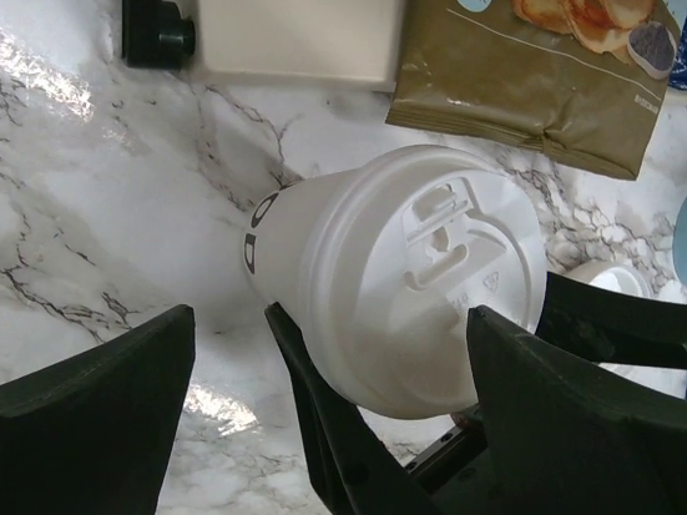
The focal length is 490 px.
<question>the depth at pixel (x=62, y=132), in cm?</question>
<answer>About 19.7 centimeters.</answer>
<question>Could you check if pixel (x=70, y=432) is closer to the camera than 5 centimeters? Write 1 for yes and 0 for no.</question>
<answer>0</answer>
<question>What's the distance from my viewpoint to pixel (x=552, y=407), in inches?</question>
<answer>Estimated at 3.4 inches.</answer>
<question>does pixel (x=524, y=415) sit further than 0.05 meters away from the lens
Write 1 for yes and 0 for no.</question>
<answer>1</answer>
